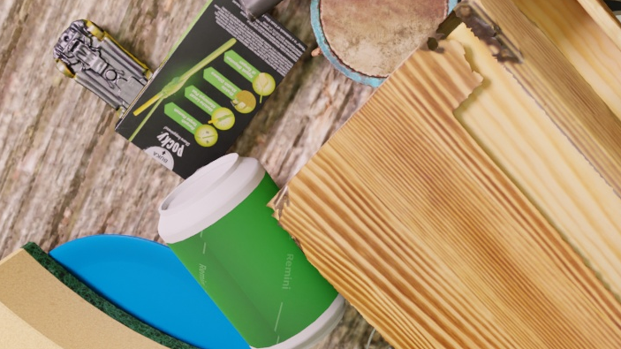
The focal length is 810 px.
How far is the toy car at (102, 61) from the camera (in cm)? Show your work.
Edges: (60, 36), (141, 91)
Real span ~ 8.1 cm
Apparent span = sqrt((141 - 60)**2 + (91 - 36)**2) = 98 px
Depth = focal length * real span / apparent span = 810 * 8.1 / 98 = 66.9 cm
